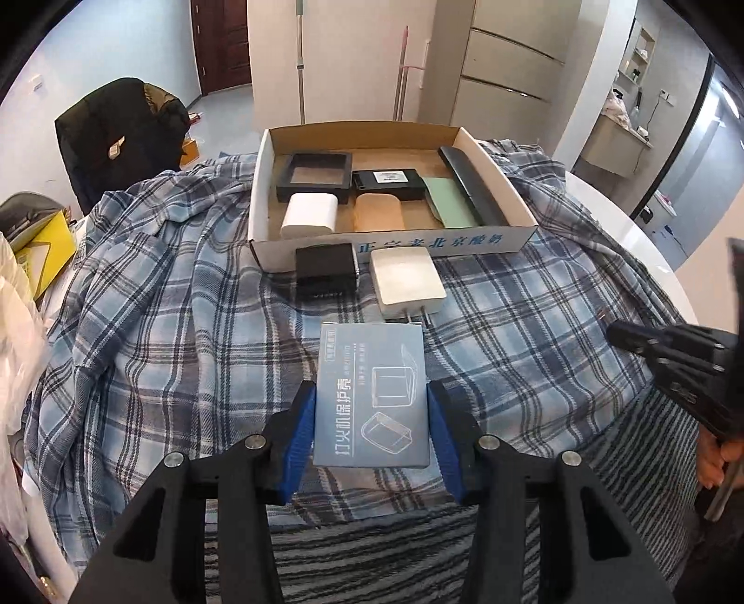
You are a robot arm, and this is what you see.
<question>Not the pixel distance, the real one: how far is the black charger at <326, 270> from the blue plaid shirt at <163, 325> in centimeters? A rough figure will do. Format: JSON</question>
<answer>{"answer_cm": 14}</answer>
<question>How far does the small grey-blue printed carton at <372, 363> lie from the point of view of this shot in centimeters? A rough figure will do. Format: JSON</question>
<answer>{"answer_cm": 12}</answer>
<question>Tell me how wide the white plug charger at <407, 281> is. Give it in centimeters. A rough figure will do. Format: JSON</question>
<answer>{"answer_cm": 5}</answer>
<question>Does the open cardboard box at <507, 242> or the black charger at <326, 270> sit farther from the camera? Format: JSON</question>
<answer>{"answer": "open cardboard box"}</answer>
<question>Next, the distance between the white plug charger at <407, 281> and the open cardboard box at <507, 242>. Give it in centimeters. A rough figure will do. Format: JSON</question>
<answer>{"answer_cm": 11}</answer>
